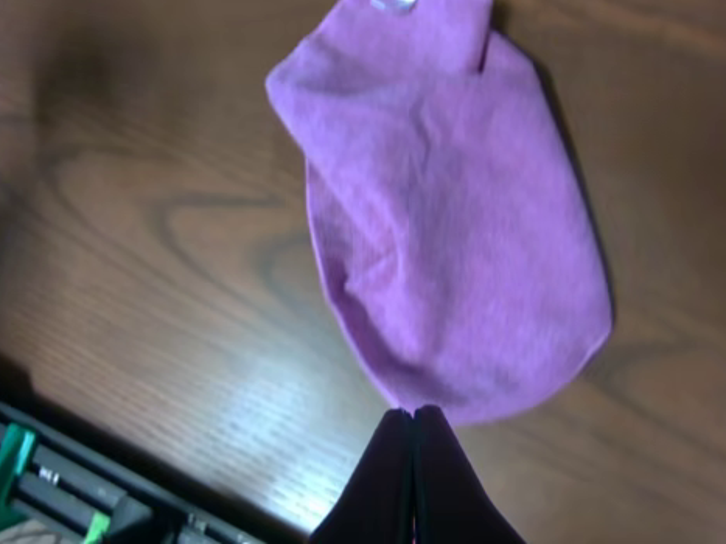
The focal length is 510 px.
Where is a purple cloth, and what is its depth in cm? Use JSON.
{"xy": [456, 240], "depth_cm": 30.8}
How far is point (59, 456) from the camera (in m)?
0.346
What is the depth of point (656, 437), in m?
0.297
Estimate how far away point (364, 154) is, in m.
0.293
